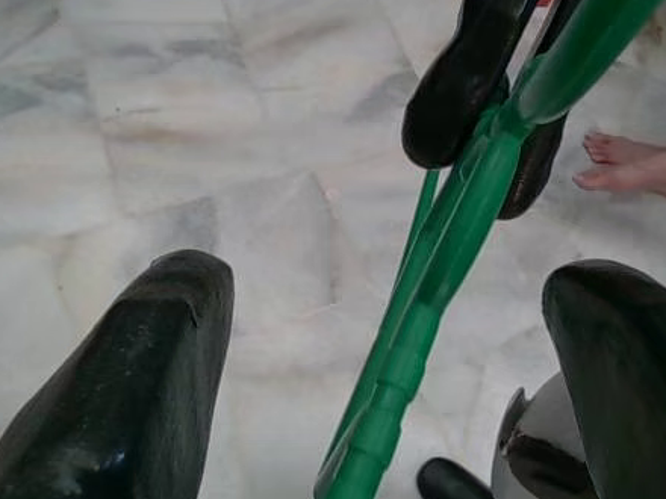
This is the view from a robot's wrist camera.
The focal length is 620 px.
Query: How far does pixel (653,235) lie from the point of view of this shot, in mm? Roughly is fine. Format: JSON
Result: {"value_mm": 1087}
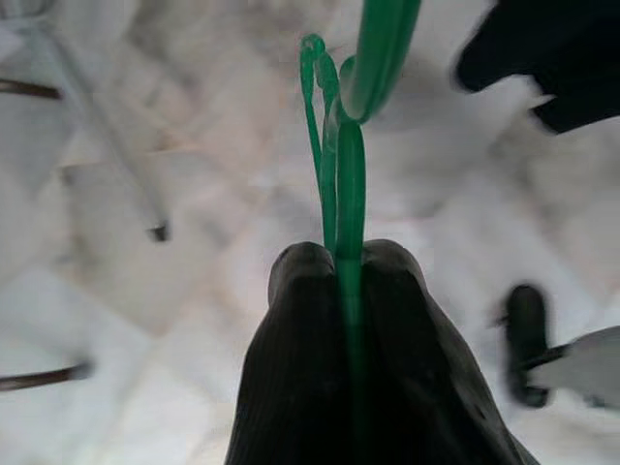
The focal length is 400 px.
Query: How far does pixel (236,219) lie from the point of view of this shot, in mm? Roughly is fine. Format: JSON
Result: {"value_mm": 660}
